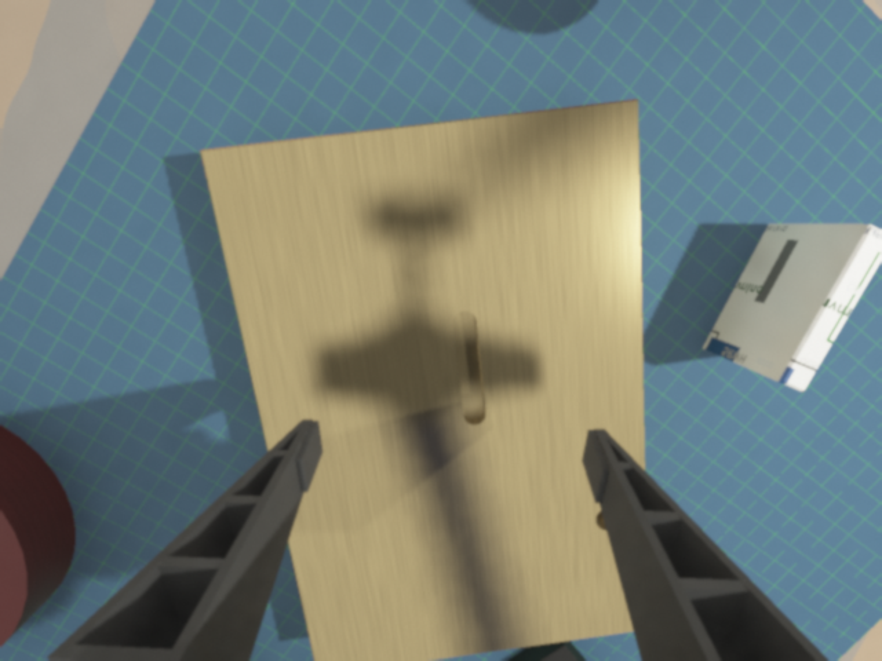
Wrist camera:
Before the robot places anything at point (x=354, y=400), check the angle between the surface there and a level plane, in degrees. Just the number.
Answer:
0
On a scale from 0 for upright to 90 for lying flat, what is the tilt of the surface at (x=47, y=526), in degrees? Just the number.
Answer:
0
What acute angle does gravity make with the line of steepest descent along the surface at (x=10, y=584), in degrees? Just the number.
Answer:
90
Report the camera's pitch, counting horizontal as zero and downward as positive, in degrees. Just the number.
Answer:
77
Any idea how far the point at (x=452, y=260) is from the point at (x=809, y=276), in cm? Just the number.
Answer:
11
